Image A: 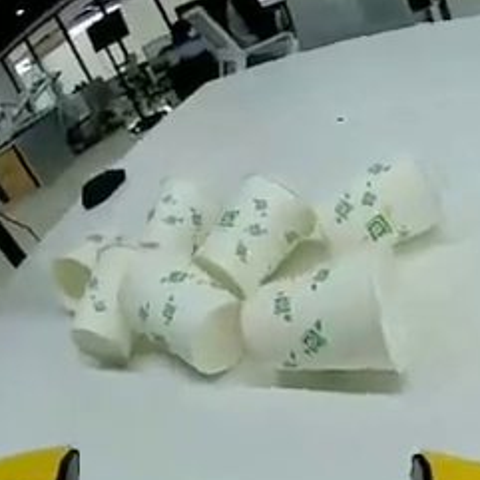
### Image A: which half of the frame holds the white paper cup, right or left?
Right

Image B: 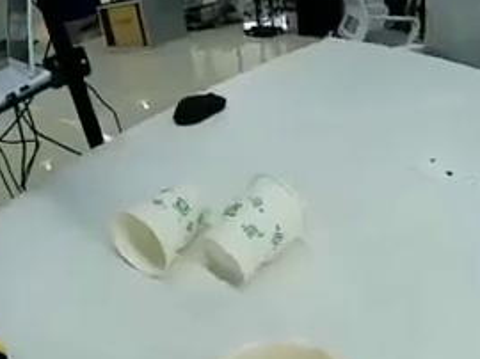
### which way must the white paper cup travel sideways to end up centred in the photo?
Right

